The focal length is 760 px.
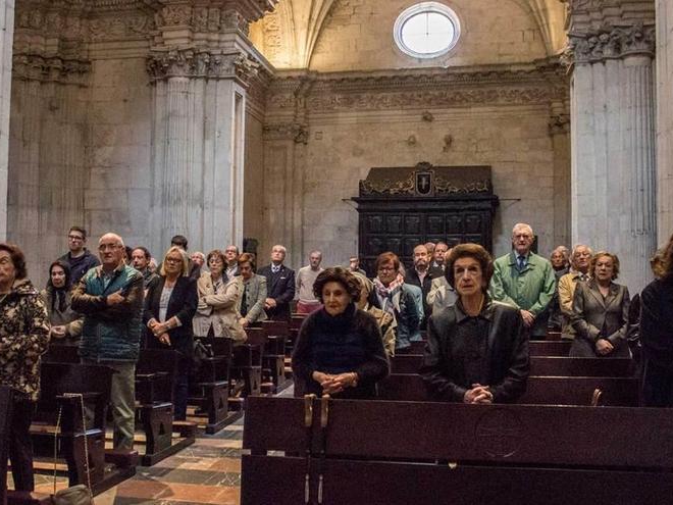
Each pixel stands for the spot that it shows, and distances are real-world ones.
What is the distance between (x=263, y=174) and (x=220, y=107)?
24.0 ft

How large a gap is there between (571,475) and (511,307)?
1091 millimetres

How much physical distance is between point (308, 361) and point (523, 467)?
1.62 metres

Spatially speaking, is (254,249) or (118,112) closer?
(118,112)

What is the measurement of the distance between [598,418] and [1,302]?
12.4 feet

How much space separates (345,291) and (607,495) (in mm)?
1896

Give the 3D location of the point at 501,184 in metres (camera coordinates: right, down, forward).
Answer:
(5.01, -2.08, 23.38)

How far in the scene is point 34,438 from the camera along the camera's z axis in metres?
5.89

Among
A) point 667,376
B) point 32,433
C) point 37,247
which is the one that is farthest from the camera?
point 37,247

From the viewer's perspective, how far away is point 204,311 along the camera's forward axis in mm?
9435

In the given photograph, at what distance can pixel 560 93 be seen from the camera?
22894 mm

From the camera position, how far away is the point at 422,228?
896 inches

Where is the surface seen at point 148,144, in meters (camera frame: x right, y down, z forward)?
(-4.38, -2.52, 17.38)

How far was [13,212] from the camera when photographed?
1632cm

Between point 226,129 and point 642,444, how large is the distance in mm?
14397

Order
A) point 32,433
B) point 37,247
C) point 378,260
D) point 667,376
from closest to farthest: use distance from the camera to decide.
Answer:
point 667,376 < point 32,433 < point 378,260 < point 37,247

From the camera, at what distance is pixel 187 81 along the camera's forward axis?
16.7 m

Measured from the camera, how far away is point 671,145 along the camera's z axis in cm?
795

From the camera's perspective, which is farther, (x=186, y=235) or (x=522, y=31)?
(x=522, y=31)

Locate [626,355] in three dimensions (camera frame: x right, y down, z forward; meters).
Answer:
(2.73, 0.97, 7.30)

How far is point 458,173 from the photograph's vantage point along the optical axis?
76.0 ft

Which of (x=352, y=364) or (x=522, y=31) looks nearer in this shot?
(x=352, y=364)

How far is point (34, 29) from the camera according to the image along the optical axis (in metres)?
16.8
